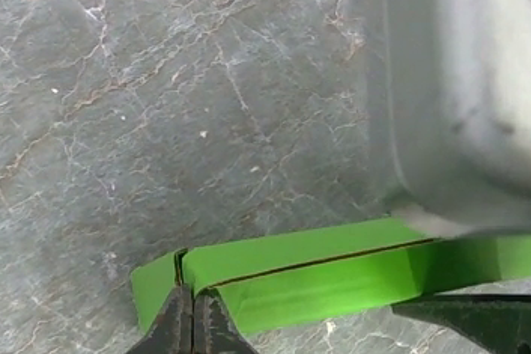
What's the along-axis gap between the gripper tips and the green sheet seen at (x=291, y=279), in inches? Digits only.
0.4
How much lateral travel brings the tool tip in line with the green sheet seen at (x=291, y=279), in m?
0.027 right
